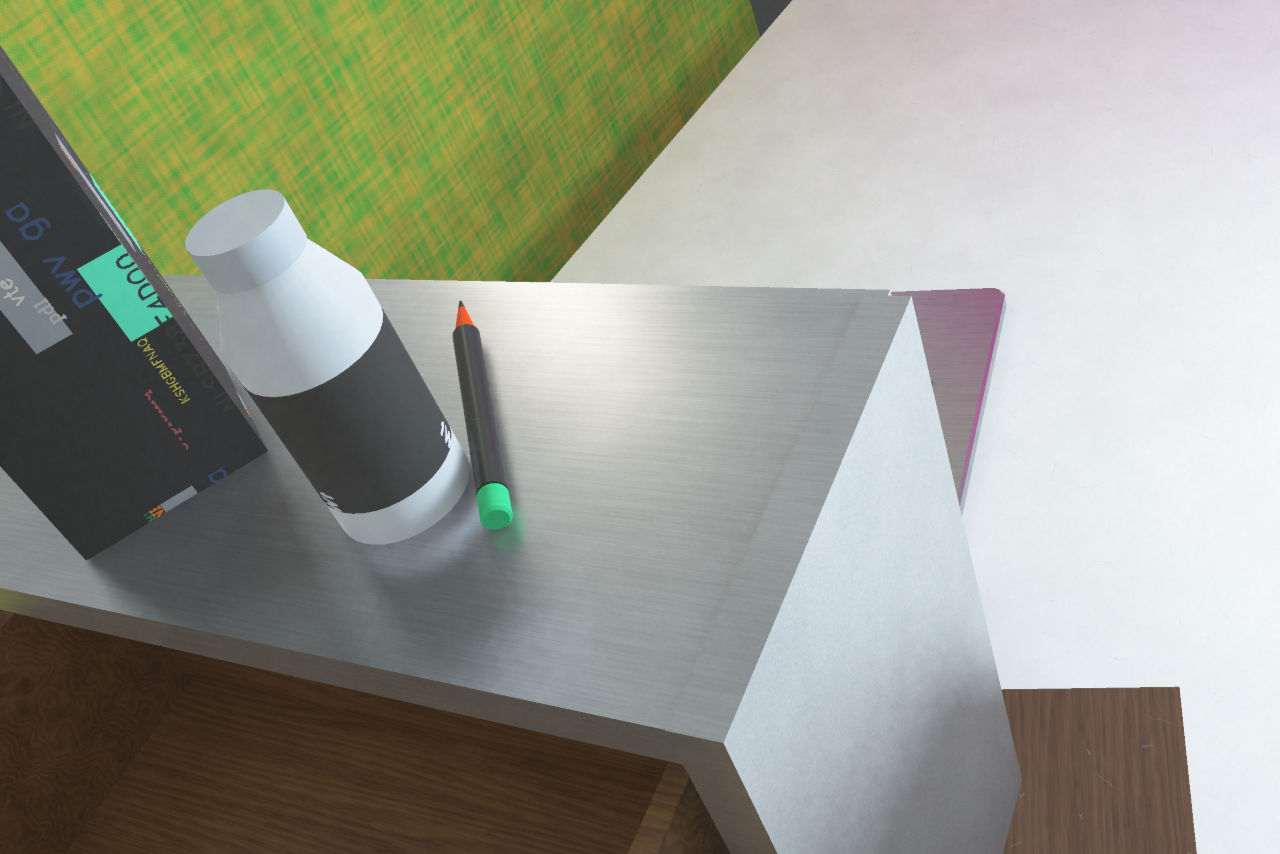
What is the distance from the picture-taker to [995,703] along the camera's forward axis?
1.817 feet

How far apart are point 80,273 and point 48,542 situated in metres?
0.118

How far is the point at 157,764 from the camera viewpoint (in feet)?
1.862

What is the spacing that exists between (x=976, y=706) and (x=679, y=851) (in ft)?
0.673

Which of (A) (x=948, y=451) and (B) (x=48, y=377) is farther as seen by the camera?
(A) (x=948, y=451)

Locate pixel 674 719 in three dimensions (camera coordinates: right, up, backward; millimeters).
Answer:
(9, -74, -330)

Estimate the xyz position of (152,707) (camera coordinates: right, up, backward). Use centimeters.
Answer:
(-21.7, -12.5, -58.1)

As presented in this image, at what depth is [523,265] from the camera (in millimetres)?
1212

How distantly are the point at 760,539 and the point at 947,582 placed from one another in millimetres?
141

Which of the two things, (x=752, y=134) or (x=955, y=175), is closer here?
(x=955, y=175)

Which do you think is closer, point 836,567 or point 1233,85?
point 836,567

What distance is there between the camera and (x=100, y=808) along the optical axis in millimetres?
559

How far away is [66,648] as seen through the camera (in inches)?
21.29

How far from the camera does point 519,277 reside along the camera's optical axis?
121.0 centimetres

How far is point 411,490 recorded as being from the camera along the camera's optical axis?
0.403m

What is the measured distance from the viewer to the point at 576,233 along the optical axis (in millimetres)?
1266

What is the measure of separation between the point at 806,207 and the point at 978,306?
0.205 metres

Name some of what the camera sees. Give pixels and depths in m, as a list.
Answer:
- bottle [328,371]: 0.370 m
